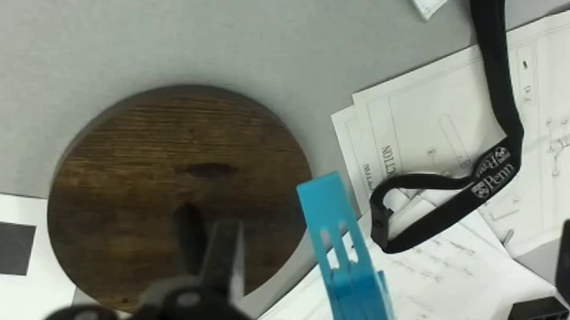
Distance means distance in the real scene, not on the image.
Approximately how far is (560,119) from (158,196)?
11.97 inches

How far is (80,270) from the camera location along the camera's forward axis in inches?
14.60

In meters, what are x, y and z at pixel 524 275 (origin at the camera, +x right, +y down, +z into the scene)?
(0.214, 0.103, 0.524)

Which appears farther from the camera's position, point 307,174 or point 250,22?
point 307,174

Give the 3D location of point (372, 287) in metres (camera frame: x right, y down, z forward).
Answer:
(0.037, 0.054, 0.246)

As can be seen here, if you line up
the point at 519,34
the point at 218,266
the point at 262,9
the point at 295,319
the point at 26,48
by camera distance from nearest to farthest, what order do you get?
the point at 218,266 < the point at 26,48 < the point at 262,9 < the point at 519,34 < the point at 295,319

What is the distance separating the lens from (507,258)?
0.505m

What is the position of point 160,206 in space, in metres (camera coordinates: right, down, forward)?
(-0.077, 0.029, 0.365)

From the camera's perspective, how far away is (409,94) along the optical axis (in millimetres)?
396

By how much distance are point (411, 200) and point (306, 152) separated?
0.324 ft

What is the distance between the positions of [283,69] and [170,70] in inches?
2.70

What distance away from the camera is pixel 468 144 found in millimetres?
433

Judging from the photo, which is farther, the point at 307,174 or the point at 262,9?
the point at 307,174

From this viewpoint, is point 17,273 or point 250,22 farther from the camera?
point 17,273

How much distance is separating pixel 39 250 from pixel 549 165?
382mm

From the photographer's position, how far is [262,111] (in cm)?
35.5

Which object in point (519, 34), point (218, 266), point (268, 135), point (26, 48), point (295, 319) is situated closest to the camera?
point (218, 266)

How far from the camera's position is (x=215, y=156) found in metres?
0.360

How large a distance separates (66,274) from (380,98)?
0.232 meters

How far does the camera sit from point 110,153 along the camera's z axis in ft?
1.113

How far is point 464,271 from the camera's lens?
1.631 feet

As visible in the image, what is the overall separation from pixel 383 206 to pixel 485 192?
0.284 feet

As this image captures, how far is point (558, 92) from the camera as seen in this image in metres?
0.433
